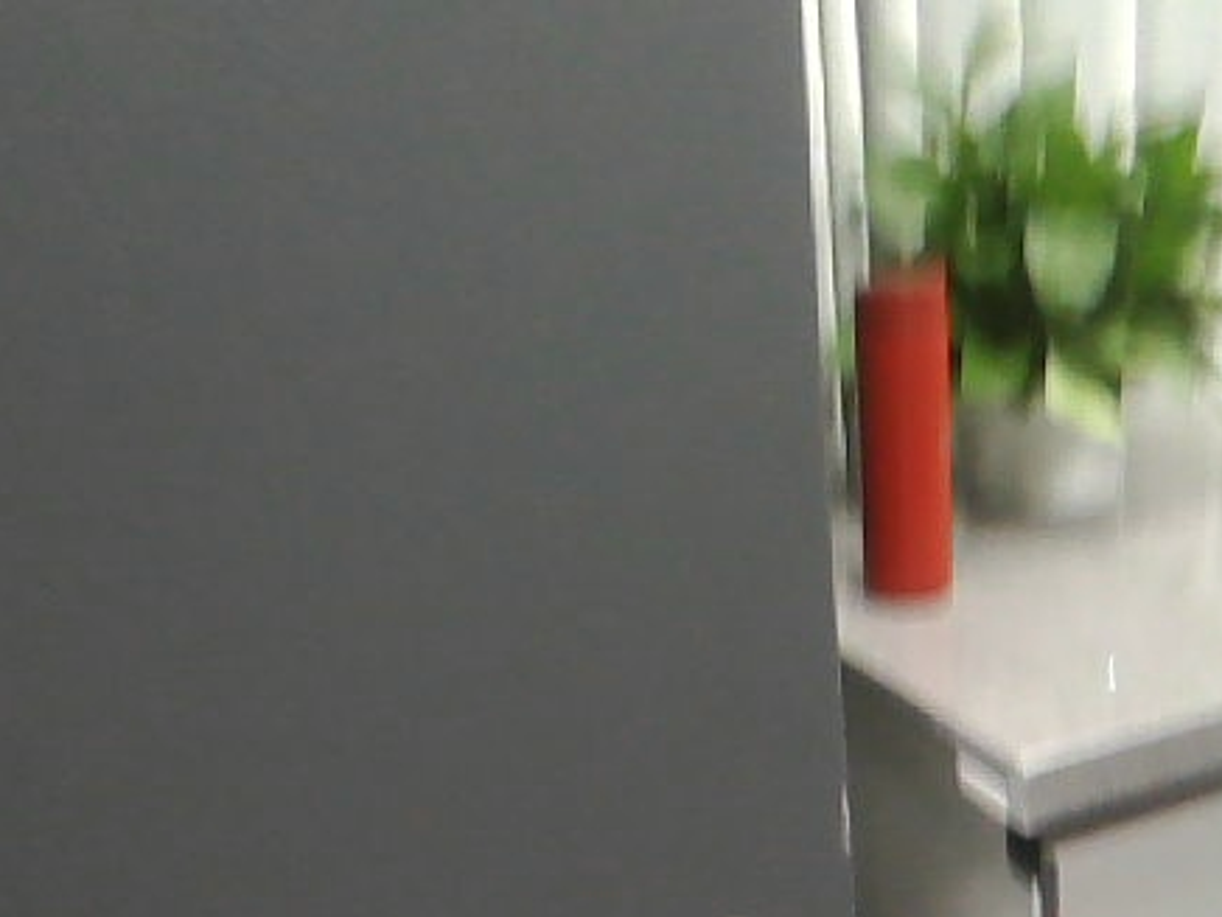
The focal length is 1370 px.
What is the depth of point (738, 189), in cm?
54.1
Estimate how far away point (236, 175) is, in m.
0.47
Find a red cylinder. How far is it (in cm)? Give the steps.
Pixel: (901, 309)
Endpoints: (862, 432), (951, 429)
Size in pixels = √((951 - 862)² + (432 - 429)²) = 89 px
Physical size ≈ 6.6 cm
Distance = focal length · physical size / size in pixels = 1370 · 6.6 / 89 = 101.6 cm
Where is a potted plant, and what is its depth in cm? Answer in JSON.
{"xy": [1083, 239], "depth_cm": 106.3}
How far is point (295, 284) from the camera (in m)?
0.49
